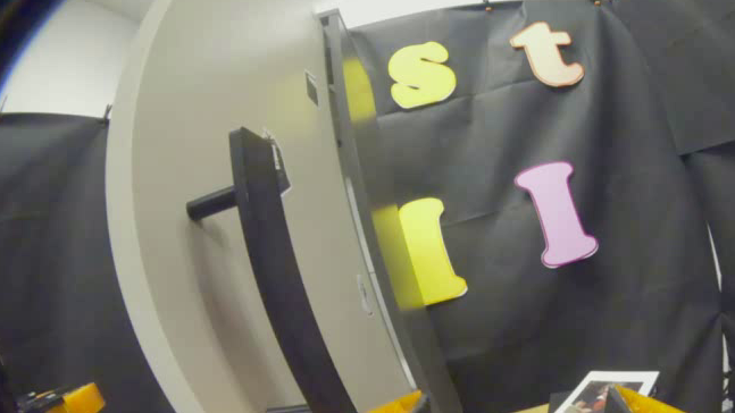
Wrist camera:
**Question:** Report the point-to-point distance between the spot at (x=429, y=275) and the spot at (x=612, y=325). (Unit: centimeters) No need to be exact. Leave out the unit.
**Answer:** 53

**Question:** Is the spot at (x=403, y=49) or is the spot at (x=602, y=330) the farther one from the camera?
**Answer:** spot at (x=403, y=49)

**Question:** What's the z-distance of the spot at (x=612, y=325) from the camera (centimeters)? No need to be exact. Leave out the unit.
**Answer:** 75

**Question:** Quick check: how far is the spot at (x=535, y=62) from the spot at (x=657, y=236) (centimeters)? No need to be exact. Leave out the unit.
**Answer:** 69

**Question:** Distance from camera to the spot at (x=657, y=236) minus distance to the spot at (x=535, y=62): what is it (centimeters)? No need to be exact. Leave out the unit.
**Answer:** -21

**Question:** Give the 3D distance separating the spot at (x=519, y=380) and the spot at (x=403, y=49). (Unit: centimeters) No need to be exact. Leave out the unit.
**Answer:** 118

